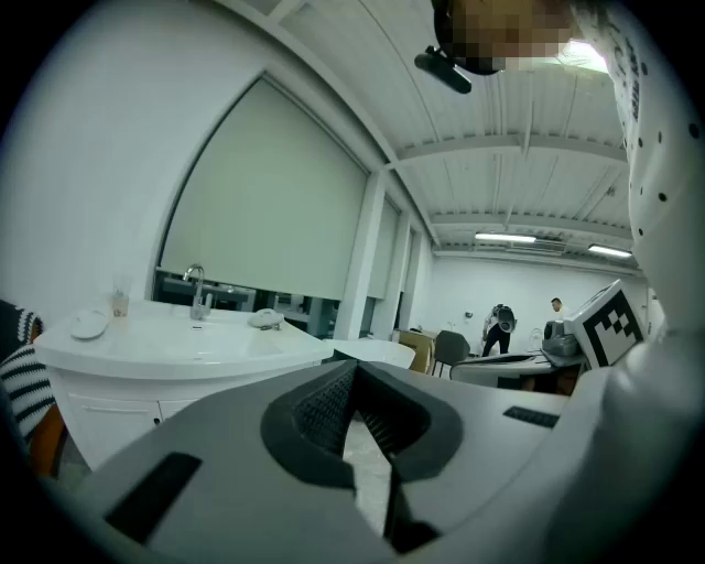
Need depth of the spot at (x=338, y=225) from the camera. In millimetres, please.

1628 millimetres

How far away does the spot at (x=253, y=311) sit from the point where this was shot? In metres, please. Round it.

1.30 metres

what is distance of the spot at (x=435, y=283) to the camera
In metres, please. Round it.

4.12 metres

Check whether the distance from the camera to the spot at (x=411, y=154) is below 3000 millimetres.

yes

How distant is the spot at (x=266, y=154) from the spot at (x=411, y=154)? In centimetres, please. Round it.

162 centimetres

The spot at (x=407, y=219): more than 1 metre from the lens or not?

yes

